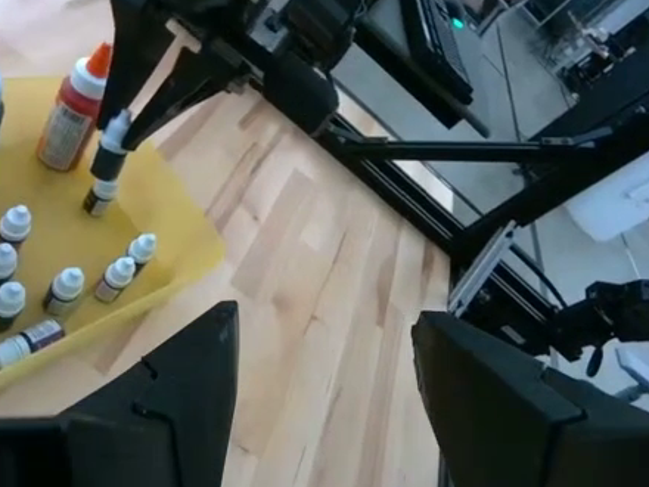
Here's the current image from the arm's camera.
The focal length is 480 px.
So how far away from us is the spot at pixel x=440, y=14 in this picture? Use mm. 1121 mm
So how far away from us is the spot at pixel x=188, y=239 in this picture? Use mm. 372 mm
Which of the spot at pixel x=432, y=106 or the spot at pixel x=260, y=397 is the shorter distance from the camera? The spot at pixel x=260, y=397
Quick one: depth of the spot at pixel x=483, y=289? Use mm. 755 mm
I'd like the distance from the camera to the spot at pixel x=130, y=281. Use mm. 332 mm
need distance the spot at pixel x=483, y=289 to the spot at pixel x=130, y=281
Use mm. 571 mm
What's the range from the camera to the spot at pixel x=410, y=256? Use mm. 660 mm
